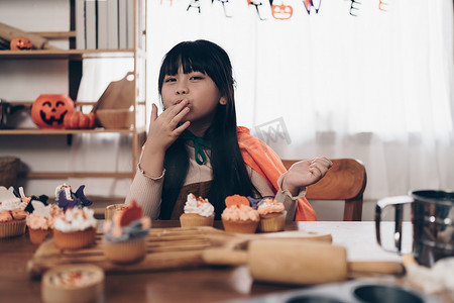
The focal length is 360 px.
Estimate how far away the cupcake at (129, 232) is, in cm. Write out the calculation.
Endpoints: (131, 201), (131, 263)
True size ≈ 9.7 cm
Size in the image = 263 − 201 = 62 px
Depth = focal length × true size / size in the image = 360 × 9.7 / 62 = 56.3 cm
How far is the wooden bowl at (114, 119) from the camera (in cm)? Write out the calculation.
Endpoints: (96, 118), (133, 118)
True size ≈ 21.8 cm
Size in the image = 133 − 96 = 37 px
Depth = focal length × true size / size in the image = 360 × 21.8 / 37 = 212.1 cm
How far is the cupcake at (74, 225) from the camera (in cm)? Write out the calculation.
Endpoints: (52, 228), (96, 228)
True size ≈ 7.7 cm
Size in the image = 96 − 52 = 44 px
Depth = focal length × true size / size in the image = 360 × 7.7 / 44 = 63.0 cm
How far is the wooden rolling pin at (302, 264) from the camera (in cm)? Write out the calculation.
Endpoints: (203, 261), (400, 262)
True size ≈ 28.9 cm
Size in the image = √((400 − 203)² + (262 − 261)²) = 197 px
Depth = focal length × true size / size in the image = 360 × 28.9 / 197 = 52.8 cm
